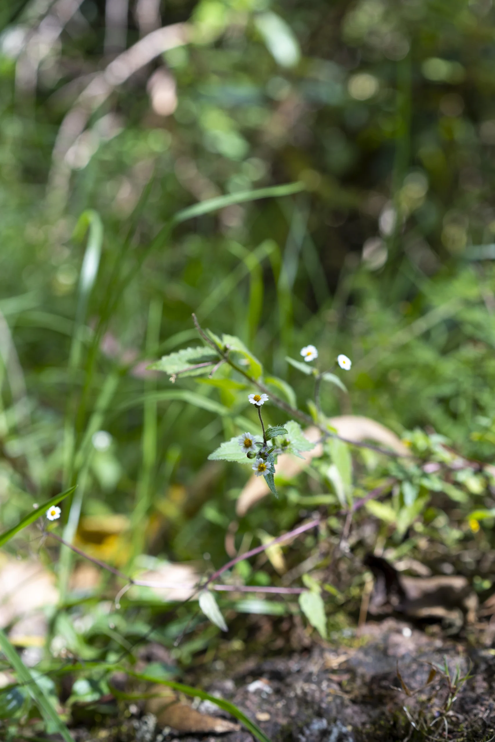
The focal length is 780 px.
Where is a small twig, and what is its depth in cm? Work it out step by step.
Pixel: (263, 549)
Opposite edges: (202, 586), (319, 518)
Span in the image = sqrt((319 - 202)^2 + (586 - 518)^2) = 135 px
Physical span: about 7.9 cm
Depth = focal length * physical span / span in the image = 780 * 7.9 / 135 = 45.6 cm
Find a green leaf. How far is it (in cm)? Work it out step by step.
Pixel: (236, 199)
Opposite edges: (174, 216), (303, 184)
Span in the image = sqrt((303 - 174)^2 + (216 - 184)^2) = 133 px
Physical span: about 9.1 cm
Depth = focal length * physical span / span in the image = 780 * 9.1 / 133 = 53.4 cm
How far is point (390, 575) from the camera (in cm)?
48.5
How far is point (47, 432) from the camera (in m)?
0.688
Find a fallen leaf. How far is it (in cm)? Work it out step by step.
Pixel: (186, 716)
Opposite edges: (146, 702), (237, 731)
Span in the image = sqrt((237 - 146)^2 + (731 - 702)^2) = 96 px
Physical span: about 5.4 cm
Depth = focal length * physical span / span in the image = 780 * 5.4 / 96 = 43.9 cm
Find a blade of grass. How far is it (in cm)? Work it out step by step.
Pixel: (146, 436)
Opposite edges: (137, 554), (155, 298)
Span in the image = sqrt((155 - 137)^2 + (554 - 298)^2) = 257 px
Physical span: about 19.0 cm
Depth = focal length * physical span / span in the image = 780 * 19.0 / 257 = 57.7 cm
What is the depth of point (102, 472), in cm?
66.8
